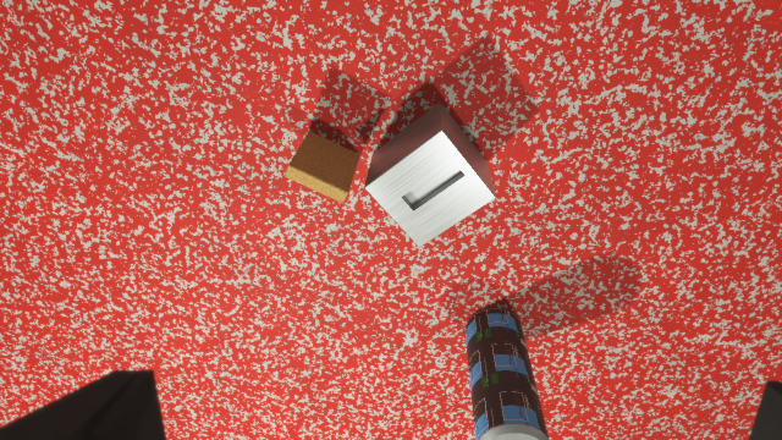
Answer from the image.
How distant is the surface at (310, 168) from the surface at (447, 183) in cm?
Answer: 9 centimeters.
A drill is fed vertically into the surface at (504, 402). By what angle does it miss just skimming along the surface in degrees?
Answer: 0°.
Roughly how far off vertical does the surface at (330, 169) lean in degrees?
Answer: 0°.
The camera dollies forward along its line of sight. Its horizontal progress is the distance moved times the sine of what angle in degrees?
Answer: 30°.
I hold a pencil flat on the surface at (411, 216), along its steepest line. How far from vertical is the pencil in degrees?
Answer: 89°.
